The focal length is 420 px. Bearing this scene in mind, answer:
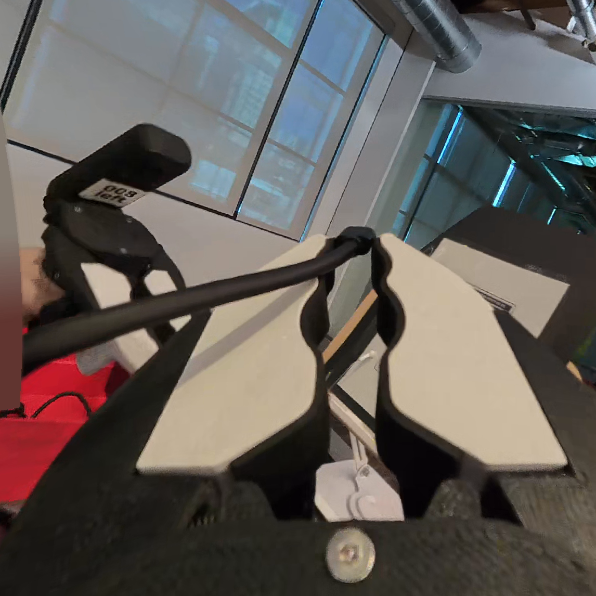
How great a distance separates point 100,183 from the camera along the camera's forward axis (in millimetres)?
314

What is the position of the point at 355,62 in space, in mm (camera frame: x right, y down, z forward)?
(523, -2082, 3466)

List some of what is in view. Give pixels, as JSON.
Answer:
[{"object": "thick black cable", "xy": [202, 295]}]

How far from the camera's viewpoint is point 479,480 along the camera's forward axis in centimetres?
6.2

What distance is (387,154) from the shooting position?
3.541 meters

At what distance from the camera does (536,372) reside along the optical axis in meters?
0.075

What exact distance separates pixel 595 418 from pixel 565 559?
0.028 metres

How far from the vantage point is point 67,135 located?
268.0cm

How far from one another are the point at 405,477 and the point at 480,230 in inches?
26.22

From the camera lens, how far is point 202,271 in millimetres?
3480

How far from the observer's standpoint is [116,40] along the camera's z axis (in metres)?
2.592

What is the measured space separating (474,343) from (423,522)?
4.0 cm

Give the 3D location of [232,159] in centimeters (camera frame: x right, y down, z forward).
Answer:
(-48.1, -109.8, 328.3)

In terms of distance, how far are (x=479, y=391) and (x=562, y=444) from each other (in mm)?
15

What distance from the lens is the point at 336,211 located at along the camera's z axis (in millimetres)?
3897

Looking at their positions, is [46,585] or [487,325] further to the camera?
[487,325]

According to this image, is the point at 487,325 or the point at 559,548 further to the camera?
the point at 487,325
